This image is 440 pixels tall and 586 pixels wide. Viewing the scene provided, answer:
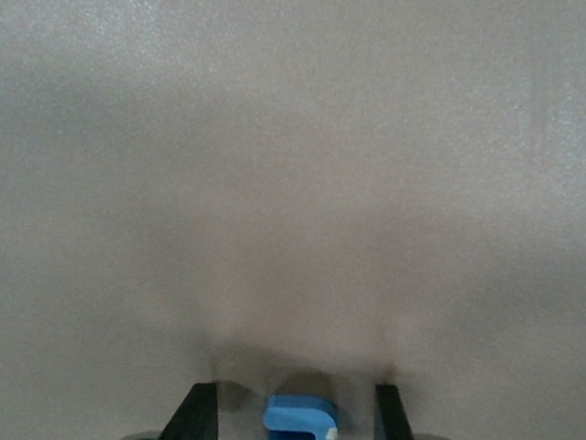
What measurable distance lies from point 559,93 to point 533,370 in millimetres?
84

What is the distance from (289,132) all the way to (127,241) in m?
0.060

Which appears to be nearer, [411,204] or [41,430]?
[411,204]

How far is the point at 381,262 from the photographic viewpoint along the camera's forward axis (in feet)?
0.473

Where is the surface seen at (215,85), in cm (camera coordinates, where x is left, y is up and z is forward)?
(2.2, 3.8, 14.1)

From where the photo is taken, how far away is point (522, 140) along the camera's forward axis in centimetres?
13.4

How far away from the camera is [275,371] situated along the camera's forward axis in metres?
0.154

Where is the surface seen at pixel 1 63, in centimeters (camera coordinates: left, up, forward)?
(8.4, 4.5, 14.7)

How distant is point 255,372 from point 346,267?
0.046 metres

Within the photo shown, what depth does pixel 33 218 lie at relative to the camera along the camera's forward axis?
153mm

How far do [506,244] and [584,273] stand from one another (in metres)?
0.026

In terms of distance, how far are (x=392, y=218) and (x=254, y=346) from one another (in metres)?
0.060

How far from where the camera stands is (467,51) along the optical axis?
0.434 feet

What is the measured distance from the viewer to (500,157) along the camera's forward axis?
0.445 ft

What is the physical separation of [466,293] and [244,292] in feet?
0.226

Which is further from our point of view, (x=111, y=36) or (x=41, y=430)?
(x=41, y=430)

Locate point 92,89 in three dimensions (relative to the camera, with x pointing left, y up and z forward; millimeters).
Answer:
(58, 38, 145)

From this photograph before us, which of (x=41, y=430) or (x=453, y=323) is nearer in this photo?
(x=453, y=323)

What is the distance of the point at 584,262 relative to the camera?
13.8cm

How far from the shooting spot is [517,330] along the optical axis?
14.3cm

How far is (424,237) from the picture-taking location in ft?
0.465
